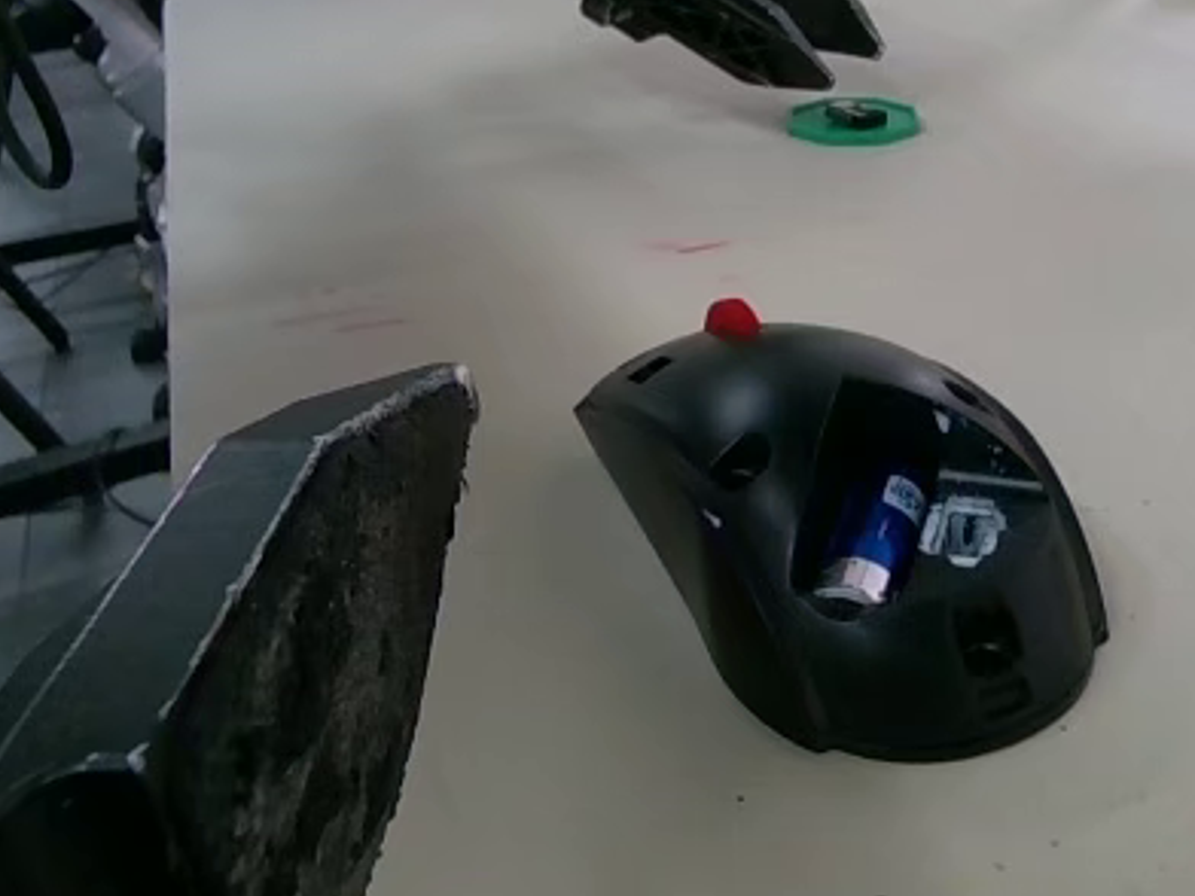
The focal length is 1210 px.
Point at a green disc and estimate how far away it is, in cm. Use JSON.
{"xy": [839, 120], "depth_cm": 42.6}
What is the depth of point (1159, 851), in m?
0.152
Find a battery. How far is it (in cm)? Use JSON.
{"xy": [879, 531], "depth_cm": 17.6}
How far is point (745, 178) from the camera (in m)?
0.391
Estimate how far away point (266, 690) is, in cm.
6.5
